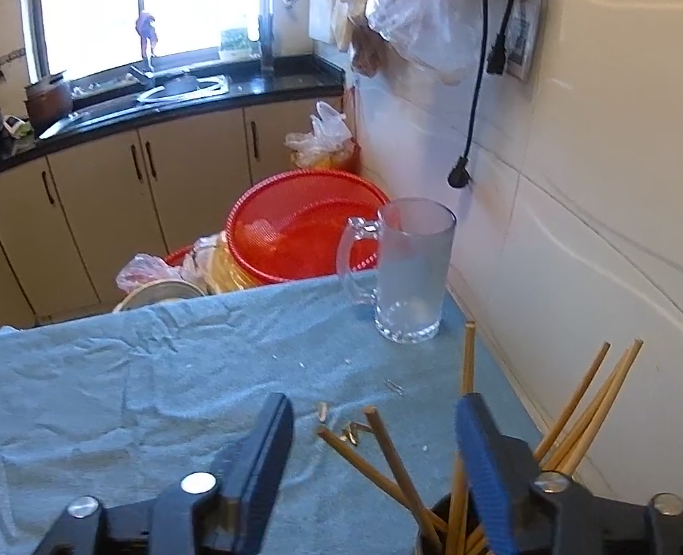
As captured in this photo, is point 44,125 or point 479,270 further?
point 44,125

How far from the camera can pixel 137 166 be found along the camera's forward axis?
1266mm

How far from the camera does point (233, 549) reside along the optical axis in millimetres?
61

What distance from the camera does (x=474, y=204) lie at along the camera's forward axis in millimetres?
645

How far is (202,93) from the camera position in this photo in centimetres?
130.2

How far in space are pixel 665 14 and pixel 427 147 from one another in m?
0.568

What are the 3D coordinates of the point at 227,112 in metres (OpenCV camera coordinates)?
(-0.385, -0.549, 1.255)

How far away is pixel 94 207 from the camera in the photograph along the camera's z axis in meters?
1.293

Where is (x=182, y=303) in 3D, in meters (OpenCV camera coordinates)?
(-0.218, 0.033, 0.528)

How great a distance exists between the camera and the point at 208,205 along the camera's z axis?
1.431 metres

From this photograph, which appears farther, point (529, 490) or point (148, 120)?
point (148, 120)

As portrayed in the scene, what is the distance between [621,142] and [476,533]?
1.256 feet

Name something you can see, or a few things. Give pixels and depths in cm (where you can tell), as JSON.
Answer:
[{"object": "chopsticks", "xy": [460, 520], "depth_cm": 21.7}, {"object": "blue cloth", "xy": [114, 387], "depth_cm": 41.4}, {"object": "glass mug", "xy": [413, 274]}]

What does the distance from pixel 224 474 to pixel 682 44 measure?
0.428 metres

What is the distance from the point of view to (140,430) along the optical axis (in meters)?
0.373

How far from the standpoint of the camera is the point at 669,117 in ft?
0.857

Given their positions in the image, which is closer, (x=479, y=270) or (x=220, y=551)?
(x=220, y=551)

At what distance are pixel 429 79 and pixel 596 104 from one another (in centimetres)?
42.2
